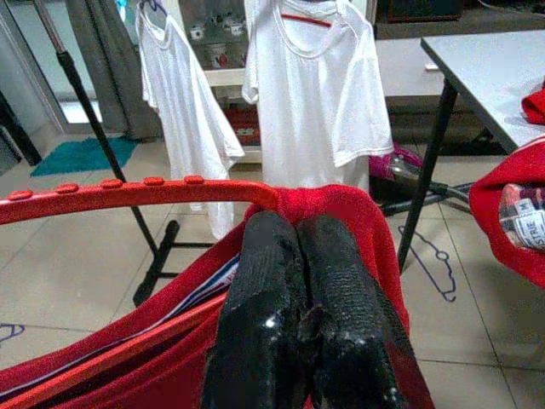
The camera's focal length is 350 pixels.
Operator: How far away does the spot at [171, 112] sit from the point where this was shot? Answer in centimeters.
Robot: about 83.8 centimeters
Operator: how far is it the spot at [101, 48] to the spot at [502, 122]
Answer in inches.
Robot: about 64.2 inches
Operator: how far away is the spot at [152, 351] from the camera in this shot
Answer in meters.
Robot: about 0.127 meters
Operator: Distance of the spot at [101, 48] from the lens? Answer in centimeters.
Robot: about 152.4 centimeters
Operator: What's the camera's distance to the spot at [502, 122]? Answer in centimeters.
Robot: about 41.1 centimeters
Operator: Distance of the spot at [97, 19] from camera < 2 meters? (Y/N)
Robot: Y
